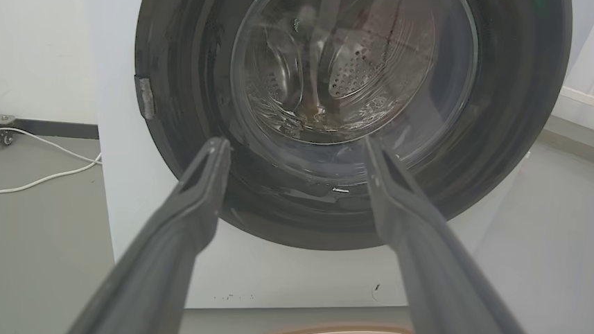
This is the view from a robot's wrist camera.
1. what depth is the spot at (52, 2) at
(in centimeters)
88.2 cm
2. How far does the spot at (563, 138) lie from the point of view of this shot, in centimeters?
158.9 cm
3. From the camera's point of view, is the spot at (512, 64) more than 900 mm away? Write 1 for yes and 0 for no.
0
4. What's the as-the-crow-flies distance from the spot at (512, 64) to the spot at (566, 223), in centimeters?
92.9 cm
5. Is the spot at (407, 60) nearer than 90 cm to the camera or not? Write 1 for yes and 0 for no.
1
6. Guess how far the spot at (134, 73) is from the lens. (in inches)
15.2 in
